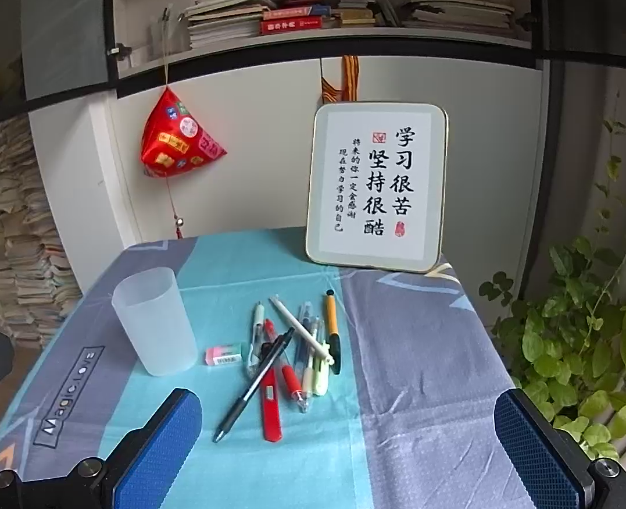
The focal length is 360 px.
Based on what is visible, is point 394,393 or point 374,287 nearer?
point 394,393

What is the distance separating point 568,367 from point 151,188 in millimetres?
970

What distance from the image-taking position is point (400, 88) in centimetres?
70.8

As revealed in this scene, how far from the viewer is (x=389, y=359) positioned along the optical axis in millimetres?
343

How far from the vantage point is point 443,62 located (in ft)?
2.196

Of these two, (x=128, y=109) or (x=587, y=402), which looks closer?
(x=587, y=402)

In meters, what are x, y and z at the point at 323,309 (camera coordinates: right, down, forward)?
(0.012, 0.066, 0.428)

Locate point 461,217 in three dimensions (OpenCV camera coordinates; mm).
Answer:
(368, -99, 842)

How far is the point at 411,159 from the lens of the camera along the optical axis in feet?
1.533

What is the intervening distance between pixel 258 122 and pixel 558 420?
83.6 cm

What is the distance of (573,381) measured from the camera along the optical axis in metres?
0.470

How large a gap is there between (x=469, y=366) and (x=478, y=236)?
633mm

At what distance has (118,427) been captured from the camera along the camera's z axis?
0.938ft

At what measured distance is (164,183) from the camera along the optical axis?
2.722 feet

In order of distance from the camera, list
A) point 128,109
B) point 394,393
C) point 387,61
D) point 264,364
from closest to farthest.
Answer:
1. point 394,393
2. point 264,364
3. point 387,61
4. point 128,109

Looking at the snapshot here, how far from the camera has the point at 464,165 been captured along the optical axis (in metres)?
0.779

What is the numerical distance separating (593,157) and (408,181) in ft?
1.681

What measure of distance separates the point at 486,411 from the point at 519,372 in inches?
14.48

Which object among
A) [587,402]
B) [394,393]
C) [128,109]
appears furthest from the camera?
[128,109]

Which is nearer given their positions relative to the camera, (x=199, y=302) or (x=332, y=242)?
(x=199, y=302)

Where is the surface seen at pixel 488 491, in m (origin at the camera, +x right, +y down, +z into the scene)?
(0.128, 0.175, 0.199)

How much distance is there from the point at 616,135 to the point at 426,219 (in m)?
0.495

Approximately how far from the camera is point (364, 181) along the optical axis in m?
0.492
